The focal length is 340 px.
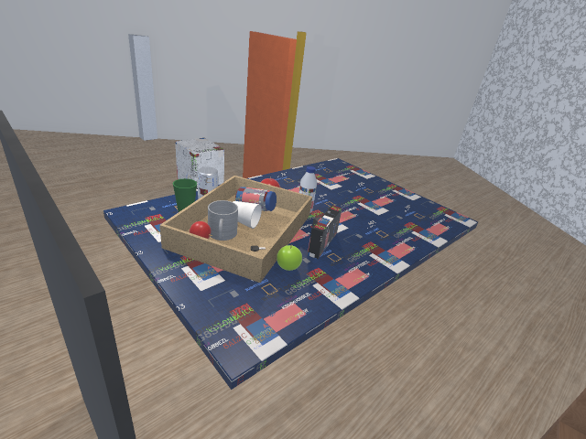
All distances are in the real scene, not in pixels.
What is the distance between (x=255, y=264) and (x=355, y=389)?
103.8 centimetres

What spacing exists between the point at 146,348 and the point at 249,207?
1022 millimetres

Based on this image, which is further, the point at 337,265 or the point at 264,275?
the point at 337,265

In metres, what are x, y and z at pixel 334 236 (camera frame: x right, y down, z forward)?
(0.134, 0.054, 1.101)

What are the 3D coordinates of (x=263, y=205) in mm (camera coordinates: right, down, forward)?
(-94, -45, 1082)

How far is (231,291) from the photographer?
0.83 m

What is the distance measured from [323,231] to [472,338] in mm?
1468

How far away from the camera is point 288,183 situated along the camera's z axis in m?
1.42

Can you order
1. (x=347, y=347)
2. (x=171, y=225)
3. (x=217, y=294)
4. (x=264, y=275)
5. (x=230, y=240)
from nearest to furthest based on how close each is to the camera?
1. (x=217, y=294)
2. (x=264, y=275)
3. (x=171, y=225)
4. (x=230, y=240)
5. (x=347, y=347)

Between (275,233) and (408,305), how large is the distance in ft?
4.44

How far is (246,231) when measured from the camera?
41.65 inches

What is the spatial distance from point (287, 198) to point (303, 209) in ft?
0.39

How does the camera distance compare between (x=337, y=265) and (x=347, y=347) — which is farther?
(x=347, y=347)

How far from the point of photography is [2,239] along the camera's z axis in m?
2.16

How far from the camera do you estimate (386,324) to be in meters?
1.92

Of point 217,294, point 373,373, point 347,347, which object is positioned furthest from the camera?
point 347,347

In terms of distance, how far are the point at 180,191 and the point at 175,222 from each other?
14.1 centimetres

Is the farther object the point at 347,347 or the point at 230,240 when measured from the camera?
the point at 347,347

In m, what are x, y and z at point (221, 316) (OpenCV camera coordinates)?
(-0.159, 0.216, 0.757)

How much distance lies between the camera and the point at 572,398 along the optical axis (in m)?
1.65

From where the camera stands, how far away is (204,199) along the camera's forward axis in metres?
1.07

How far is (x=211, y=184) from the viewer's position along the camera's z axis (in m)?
1.13

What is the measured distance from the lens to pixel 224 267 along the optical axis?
0.89 m
